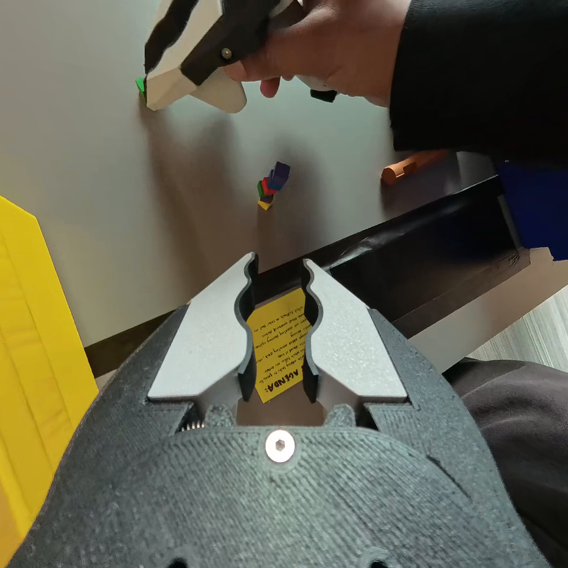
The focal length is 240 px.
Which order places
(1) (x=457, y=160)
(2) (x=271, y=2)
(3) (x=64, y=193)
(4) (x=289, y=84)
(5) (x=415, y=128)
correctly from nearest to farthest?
(2) (x=271, y=2) < (5) (x=415, y=128) < (3) (x=64, y=193) < (4) (x=289, y=84) < (1) (x=457, y=160)

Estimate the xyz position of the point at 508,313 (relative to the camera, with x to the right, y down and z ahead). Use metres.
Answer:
(0.279, 0.036, 0.297)

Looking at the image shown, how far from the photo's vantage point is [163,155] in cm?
20.1

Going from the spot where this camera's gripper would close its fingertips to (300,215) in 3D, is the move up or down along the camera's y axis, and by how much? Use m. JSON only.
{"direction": "up", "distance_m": 0.052}

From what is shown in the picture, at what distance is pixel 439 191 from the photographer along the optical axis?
28.0 cm

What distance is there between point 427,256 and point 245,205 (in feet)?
0.684

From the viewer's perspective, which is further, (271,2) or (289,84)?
(289,84)

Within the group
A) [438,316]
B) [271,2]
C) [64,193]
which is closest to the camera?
[271,2]

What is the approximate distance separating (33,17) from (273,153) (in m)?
0.201

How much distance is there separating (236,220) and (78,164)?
124mm

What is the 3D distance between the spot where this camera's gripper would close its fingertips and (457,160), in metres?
0.286

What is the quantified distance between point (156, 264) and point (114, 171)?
0.080 metres

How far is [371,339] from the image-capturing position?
8.1 cm

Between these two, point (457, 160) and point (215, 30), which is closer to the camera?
point (215, 30)

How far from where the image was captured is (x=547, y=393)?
0.671 feet

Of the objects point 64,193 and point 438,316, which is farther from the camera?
point 438,316

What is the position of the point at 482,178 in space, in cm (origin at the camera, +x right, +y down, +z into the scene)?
(24.8, -13.2, 29.9)

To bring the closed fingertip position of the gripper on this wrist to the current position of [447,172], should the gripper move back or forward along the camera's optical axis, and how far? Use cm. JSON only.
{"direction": "forward", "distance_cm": 13.2}

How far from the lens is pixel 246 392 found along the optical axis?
76mm

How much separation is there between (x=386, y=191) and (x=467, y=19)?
0.145 meters

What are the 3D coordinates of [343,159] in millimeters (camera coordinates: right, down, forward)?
(61, -130, 248)

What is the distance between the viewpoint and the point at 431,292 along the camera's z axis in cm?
26.8

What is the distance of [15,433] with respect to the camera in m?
0.095

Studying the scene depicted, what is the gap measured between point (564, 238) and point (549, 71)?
0.807 ft

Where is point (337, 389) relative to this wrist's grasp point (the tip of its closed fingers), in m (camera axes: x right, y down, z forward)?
(0.015, 0.044, -0.085)

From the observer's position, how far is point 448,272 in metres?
0.276

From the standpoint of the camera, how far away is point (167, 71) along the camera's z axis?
158 millimetres
